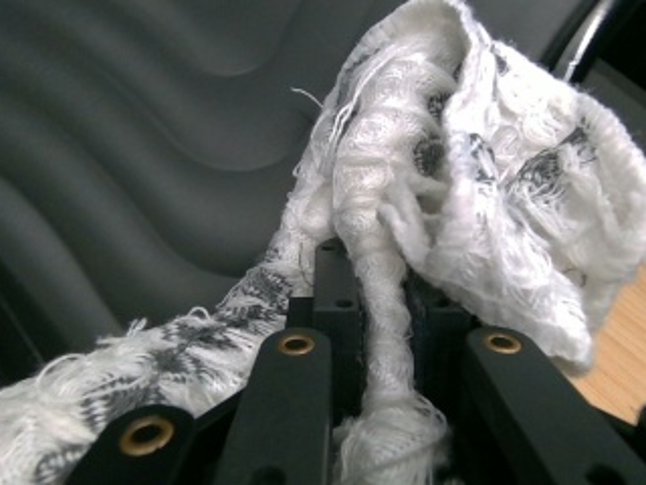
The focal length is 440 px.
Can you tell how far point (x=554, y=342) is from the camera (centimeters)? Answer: 8.4 cm
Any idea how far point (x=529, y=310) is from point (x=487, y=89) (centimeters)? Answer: 4.8 cm
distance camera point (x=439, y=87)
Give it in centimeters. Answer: 10.0 cm
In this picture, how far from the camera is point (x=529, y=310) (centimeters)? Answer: 8.3 cm
